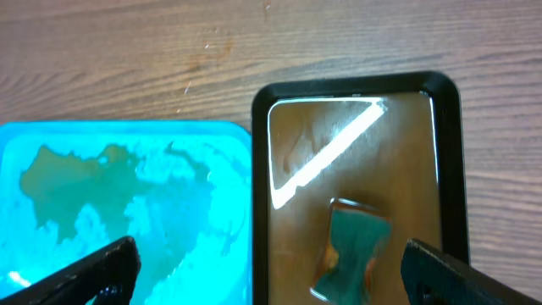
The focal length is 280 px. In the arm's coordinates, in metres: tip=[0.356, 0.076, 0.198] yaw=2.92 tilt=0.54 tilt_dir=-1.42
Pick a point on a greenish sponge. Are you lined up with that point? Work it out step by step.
Greenish sponge: pixel (356, 246)
Going straight down, the gripper lands at: (310, 198)
Gap right in the image: about 0.043 m
Gap up in the image: about -0.041 m
Image right, in the arm's axes = (cos(yaw), sin(yaw)) = (cos(2.92), sin(2.92)) = (-0.976, 0.220)
Image up, in the arm's axes = (-sin(yaw), cos(yaw)) = (-0.220, -0.976)
Move = gap right * image right + gap up * image up = 0.043 * (-0.976, 0.220) + (-0.041) * (-0.220, -0.976) = (-0.033, 0.049) m
Target = tip + move = (0.356, 0.076) + (-0.033, 0.049) = (0.323, 0.125) m
Length of the move = sqrt((-0.033)^2 + 0.049^2) = 0.059 m
Lined up (within 0.02 m)? 0.059 >= 0.02, so no
